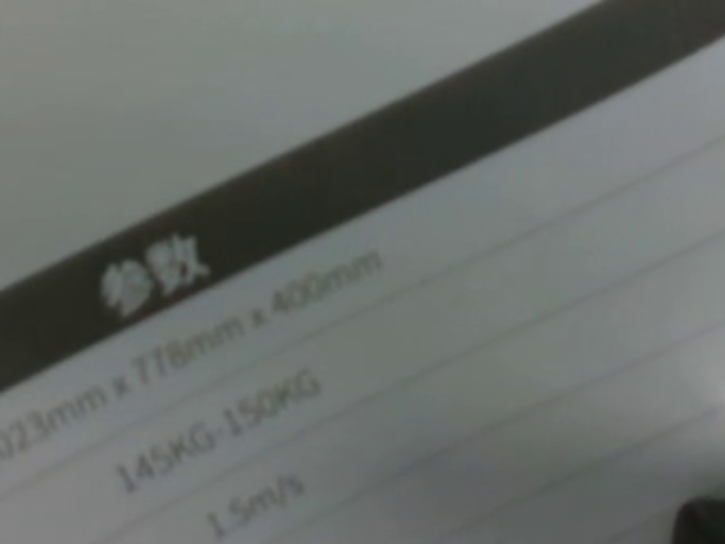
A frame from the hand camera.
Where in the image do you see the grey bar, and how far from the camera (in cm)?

(220, 244), 12cm

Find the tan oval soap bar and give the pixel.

I don't see a tan oval soap bar.

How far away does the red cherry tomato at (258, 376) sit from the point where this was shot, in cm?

I can't see the red cherry tomato here.

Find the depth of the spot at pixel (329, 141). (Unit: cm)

12cm or so.

